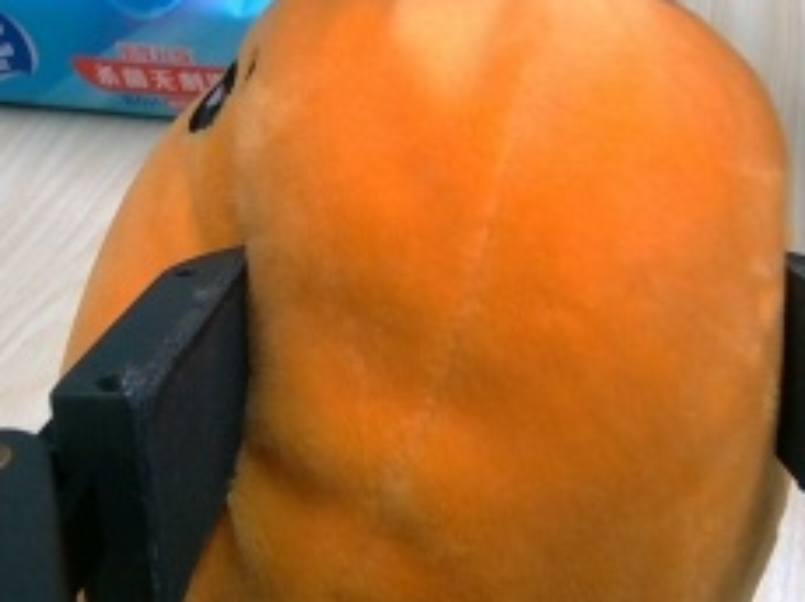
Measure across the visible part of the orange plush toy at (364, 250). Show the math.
True span ≈ 8.8 cm
Opposite edges: (103, 250), (782, 250)
Span in the image = 782 - 103 = 679 px
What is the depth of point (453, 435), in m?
0.073
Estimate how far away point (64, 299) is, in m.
0.219
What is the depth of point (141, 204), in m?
0.105
